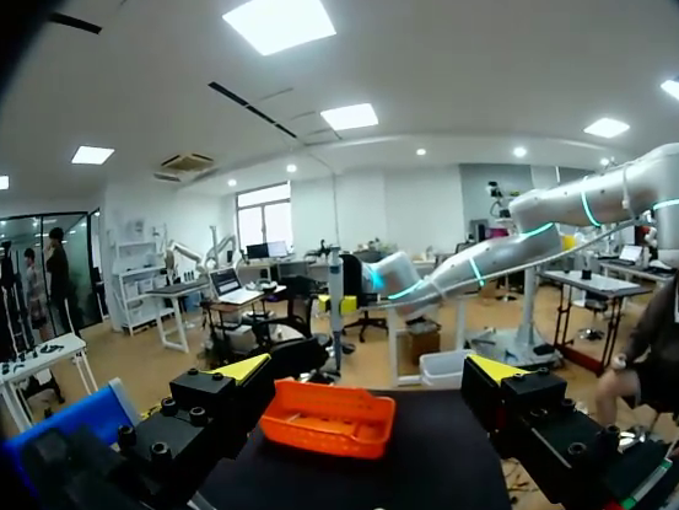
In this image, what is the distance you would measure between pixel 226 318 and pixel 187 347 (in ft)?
2.128

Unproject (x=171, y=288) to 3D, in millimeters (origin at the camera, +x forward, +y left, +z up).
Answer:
(2864, 2201, -404)

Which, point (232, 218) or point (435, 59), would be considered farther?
point (232, 218)

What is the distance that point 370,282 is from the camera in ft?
2.098

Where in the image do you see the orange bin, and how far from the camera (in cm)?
(330,417), 54.7 cm

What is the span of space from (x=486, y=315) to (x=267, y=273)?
435.0 centimetres

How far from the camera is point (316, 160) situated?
4325 mm

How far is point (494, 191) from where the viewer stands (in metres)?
1.844

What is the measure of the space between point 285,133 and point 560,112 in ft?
11.907

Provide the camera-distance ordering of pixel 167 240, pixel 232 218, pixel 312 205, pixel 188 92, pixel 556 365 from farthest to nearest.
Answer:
pixel 232 218, pixel 312 205, pixel 167 240, pixel 188 92, pixel 556 365

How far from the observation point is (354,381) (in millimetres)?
2009

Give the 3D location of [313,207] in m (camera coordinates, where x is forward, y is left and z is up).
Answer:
(5.604, 0.568, 1.039)

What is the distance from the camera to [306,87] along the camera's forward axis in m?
2.123

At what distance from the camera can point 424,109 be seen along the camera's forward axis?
2.679 metres

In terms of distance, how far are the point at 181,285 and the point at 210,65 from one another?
105.50 inches

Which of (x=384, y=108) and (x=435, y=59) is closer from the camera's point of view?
(x=435, y=59)

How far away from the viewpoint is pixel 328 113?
2.650 m

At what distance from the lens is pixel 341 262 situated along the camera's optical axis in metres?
0.430
